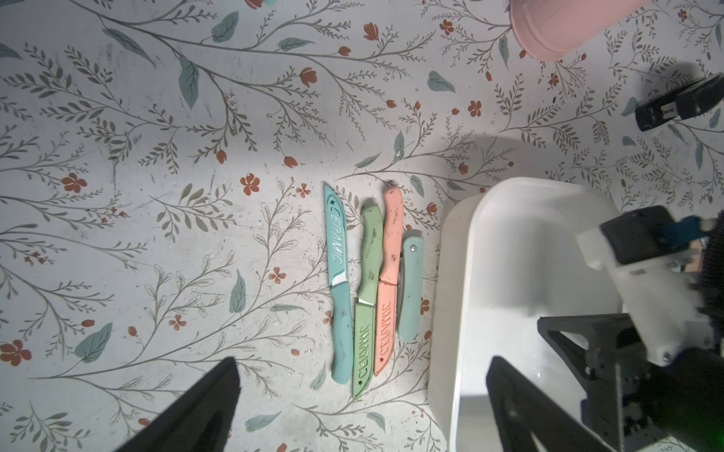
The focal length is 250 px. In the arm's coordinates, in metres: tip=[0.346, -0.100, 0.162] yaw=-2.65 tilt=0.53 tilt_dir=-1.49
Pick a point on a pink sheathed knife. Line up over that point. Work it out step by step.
Pink sheathed knife: pixel (393, 195)
Where the gripper would land: (326, 285)
Offset right in the picture ≈ 0.060 m
Offset up in the picture ≈ 0.079 m
Picture right, in the arm's axes = (cos(yaw), sin(yaw)) = (cos(-2.65), sin(-2.65)) = (-0.882, -0.472)
Picture up, in the arm's axes = (-sin(yaw), cos(yaw)) = (0.472, -0.882)
Move = offset right × picture right + offset up × picture up = 0.060 × (-0.882, -0.472) + 0.079 × (0.472, -0.882) = (-0.016, -0.098) m
Target = tip + move = (0.346, -0.100) + (-0.016, -0.098) = (0.330, -0.198) m
Length of the move = √((-0.016)² + (-0.098)²) = 0.099 m
Lined up already (within 0.02 m)? 0.099 ≥ 0.02, so no
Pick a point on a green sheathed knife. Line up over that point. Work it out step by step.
Green sheathed knife: pixel (363, 366)
Where the gripper would land: (326, 285)
Offset right in the picture ≈ 0.035 m
Offset up in the picture ≈ -0.074 m
Picture right, in the arm's axes = (cos(yaw), sin(yaw)) = (cos(-2.65), sin(-2.65)) = (-0.882, -0.472)
Picture up, in the arm's axes = (-sin(yaw), cos(yaw)) = (0.472, -0.882)
Move = offset right × picture right + offset up × picture up = 0.035 × (-0.882, -0.472) + (-0.074) × (0.472, -0.882) = (-0.066, 0.049) m
Target = tip + move = (0.346, -0.100) + (-0.066, 0.049) = (0.280, -0.051) m
Length of the move = √((-0.066)² + 0.049²) = 0.082 m
Lined up already (within 0.02 m)? 0.082 ≥ 0.02, so no
